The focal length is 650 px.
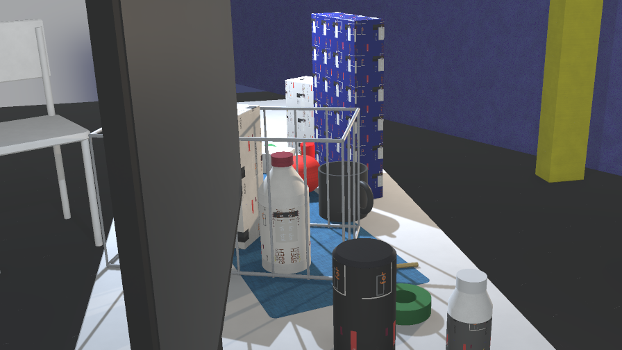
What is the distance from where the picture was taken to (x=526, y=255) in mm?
2370

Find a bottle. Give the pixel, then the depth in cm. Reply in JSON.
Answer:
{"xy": [469, 312], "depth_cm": 63.8}

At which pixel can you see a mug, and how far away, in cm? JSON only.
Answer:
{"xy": [337, 192], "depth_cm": 104.0}

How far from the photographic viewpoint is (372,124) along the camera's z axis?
1.110 meters

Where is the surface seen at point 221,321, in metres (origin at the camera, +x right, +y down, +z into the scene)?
(-0.065, 0.107, 0.475)

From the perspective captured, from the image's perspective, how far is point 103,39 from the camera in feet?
0.661

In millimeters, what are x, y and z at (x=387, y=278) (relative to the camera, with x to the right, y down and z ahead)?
(76, 103, 647)

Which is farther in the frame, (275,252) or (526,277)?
(526,277)

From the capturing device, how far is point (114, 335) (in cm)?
75.0

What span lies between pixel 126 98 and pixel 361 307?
1.570ft

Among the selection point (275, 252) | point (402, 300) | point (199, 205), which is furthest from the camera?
point (275, 252)

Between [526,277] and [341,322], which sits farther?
[526,277]

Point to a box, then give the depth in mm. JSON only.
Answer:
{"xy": [350, 85], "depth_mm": 1093}

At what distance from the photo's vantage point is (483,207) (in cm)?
283.3

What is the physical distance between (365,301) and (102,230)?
1.407 ft

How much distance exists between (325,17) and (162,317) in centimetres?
96.2

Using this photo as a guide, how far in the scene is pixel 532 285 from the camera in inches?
84.84

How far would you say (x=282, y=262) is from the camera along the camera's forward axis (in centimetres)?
87.9

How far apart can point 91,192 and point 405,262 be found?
6.077 ft

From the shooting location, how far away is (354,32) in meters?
1.050
